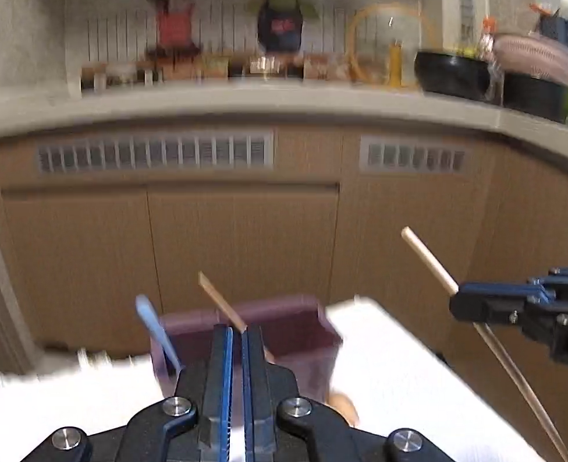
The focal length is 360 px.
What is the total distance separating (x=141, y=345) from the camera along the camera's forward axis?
3.221 ft

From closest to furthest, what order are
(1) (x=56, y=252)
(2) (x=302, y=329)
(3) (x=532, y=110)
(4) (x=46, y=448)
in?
1. (4) (x=46, y=448)
2. (2) (x=302, y=329)
3. (3) (x=532, y=110)
4. (1) (x=56, y=252)

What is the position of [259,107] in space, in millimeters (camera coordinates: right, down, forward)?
(-46, -253, 704)

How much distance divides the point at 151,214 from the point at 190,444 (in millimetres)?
803

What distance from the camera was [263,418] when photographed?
0.076 m

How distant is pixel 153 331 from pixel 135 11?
49.59 inches

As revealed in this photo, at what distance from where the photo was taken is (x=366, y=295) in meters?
0.940

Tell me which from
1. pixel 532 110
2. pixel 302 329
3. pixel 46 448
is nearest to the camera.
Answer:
pixel 46 448

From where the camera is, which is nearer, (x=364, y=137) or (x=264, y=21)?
(x=364, y=137)

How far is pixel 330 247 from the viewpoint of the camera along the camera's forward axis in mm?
873

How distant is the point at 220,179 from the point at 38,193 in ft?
1.592

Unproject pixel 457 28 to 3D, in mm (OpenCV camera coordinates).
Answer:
(615, -688, 987)

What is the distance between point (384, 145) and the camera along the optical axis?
2.554 feet

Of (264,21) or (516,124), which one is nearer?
(516,124)

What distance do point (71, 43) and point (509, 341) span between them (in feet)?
5.863

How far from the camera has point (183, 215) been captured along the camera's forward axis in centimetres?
81.5

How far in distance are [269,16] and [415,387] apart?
1.233 meters

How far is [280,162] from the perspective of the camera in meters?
0.780

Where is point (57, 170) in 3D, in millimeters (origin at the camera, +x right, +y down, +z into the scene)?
(-549, -154, 743)

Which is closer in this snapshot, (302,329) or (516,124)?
(302,329)

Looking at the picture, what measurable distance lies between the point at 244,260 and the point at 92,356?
63.7cm

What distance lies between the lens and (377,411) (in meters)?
0.382

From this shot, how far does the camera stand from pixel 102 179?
2.507ft
